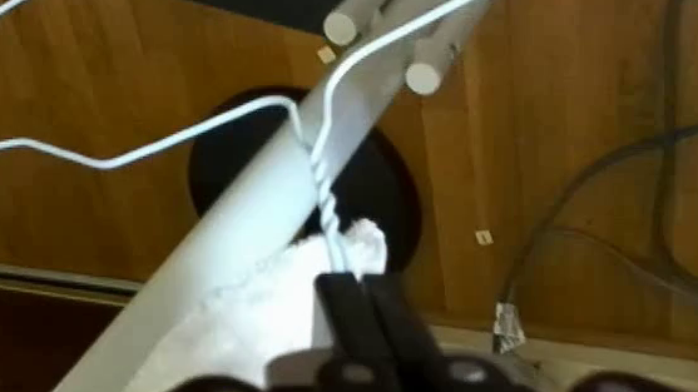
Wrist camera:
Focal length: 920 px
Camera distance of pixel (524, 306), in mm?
The camera is 1368 millimetres from pixel (524, 306).
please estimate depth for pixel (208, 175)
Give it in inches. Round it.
56 inches from the camera.
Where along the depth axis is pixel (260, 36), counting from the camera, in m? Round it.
Estimated at 1.29 metres.
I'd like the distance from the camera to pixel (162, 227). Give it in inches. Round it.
Maybe 62 inches.
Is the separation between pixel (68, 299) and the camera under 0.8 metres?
no
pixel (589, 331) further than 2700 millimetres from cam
no
